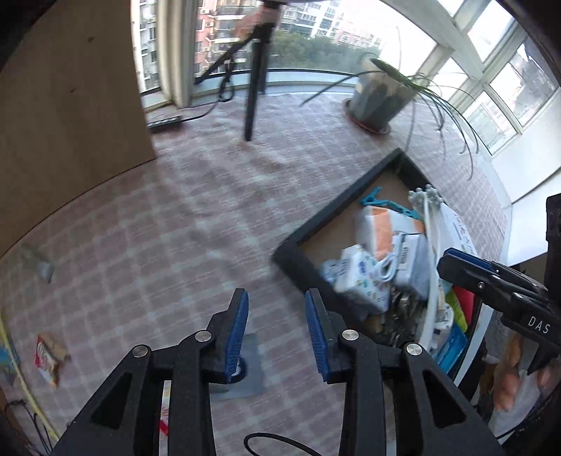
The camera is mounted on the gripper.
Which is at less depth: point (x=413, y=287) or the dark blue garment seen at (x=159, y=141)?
not found

I'm trying to tell which is farther from the camera, point (x=313, y=80) or point (x=340, y=253).
point (x=313, y=80)

Give the pixel coordinates of a black tray.
(x=337, y=210)

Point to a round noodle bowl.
not in the image

